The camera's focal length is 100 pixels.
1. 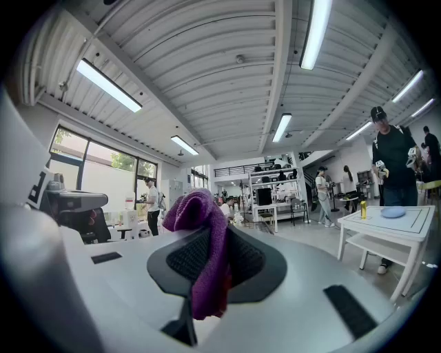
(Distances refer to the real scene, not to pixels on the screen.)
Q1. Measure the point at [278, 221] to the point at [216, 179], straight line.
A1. ~3.31 m

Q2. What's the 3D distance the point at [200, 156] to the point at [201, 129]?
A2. ~2.01 m

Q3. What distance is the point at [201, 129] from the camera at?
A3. ~2.72 m

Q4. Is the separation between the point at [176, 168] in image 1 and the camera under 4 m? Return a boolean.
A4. false

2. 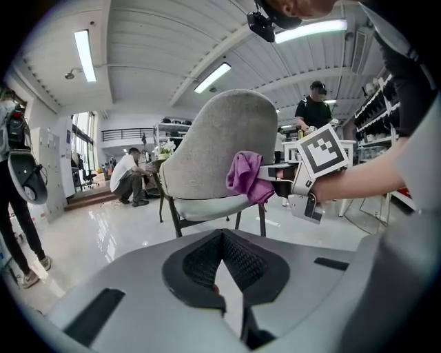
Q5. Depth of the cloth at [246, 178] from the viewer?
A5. ~0.22 m

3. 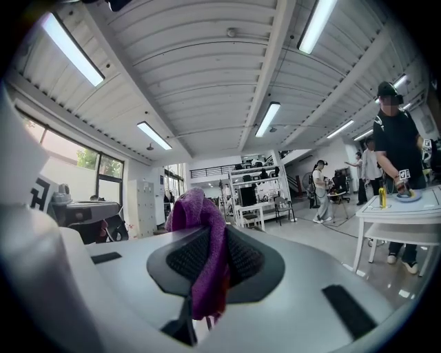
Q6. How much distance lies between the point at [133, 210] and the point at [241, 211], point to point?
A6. ~3.20 m

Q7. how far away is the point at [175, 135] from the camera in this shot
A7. ~2.51 m

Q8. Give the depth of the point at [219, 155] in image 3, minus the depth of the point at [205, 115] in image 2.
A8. 4.00 m

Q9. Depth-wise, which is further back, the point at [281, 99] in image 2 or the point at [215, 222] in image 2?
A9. the point at [281, 99] in image 2

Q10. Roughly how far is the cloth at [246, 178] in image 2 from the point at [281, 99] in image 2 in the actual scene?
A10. ~4.90 m

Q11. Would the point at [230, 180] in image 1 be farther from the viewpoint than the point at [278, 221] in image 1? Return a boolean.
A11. true

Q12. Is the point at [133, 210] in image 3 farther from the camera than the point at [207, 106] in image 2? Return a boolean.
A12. true

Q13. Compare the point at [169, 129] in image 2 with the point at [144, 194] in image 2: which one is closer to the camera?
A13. the point at [144, 194] in image 2

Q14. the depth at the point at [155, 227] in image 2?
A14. ~0.96 m

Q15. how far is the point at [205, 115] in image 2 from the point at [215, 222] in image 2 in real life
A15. ~1.08 m

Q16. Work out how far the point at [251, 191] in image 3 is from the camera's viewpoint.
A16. ~2.62 m

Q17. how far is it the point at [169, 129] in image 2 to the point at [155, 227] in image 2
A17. ~3.23 m

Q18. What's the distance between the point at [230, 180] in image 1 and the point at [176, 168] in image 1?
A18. ~2.69 m

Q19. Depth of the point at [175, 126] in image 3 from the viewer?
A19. ~2.38 m

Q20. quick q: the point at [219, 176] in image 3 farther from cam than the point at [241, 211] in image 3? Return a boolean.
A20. true

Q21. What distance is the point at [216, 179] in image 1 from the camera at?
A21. ~5.15 m

